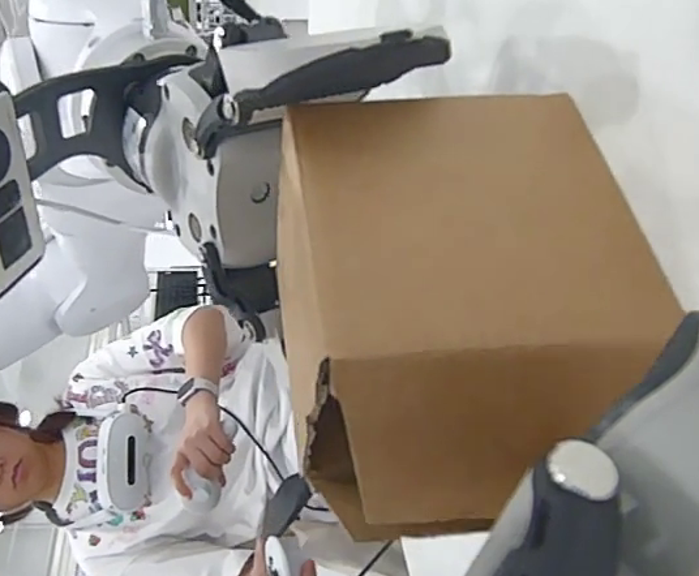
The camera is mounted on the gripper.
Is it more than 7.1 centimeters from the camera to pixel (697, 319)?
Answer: Yes
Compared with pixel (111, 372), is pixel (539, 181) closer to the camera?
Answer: Yes
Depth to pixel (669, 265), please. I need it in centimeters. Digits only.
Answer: 15
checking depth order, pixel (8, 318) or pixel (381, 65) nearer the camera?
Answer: pixel (381, 65)
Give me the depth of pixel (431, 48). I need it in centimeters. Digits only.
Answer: 17
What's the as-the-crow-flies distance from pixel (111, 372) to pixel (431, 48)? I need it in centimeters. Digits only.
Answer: 97
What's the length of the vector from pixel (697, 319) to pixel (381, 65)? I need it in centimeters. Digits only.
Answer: 11
